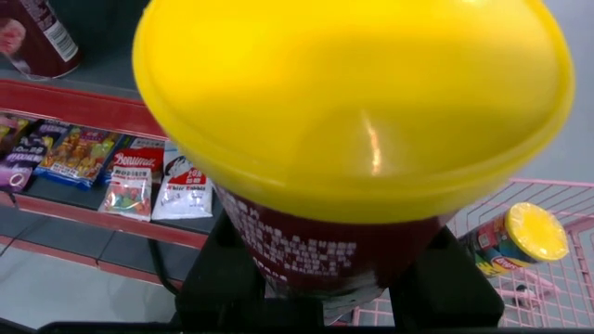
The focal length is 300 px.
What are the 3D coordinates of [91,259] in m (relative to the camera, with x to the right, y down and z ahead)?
(-0.713, 0.311, 1.065)

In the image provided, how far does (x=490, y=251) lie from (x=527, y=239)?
4.9cm

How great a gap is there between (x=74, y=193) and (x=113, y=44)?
1.738 ft

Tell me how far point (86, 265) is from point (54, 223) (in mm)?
199

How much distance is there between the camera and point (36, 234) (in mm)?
1110

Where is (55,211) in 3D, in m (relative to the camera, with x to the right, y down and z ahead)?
(-0.585, 0.099, 0.741)

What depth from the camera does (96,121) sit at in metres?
0.330

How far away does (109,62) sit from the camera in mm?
340

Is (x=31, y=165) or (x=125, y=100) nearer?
(x=125, y=100)

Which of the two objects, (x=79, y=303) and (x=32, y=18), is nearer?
(x=32, y=18)

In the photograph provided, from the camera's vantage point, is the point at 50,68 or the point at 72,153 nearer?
the point at 50,68

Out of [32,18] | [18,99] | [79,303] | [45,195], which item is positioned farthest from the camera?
[79,303]

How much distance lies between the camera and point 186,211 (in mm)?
689

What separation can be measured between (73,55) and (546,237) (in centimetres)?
55.3

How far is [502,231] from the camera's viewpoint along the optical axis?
36.3 centimetres

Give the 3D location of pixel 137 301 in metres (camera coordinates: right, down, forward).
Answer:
(-0.552, 0.457, 1.067)

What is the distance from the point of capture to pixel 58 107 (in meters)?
0.333

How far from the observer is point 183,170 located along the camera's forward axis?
70.9 centimetres

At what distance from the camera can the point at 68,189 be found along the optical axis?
73.6 cm

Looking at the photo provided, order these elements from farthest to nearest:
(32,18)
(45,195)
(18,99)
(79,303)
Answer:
(79,303)
(45,195)
(18,99)
(32,18)

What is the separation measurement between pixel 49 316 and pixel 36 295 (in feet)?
0.321

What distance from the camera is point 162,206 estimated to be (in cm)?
69.5

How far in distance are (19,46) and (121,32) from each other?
116 mm
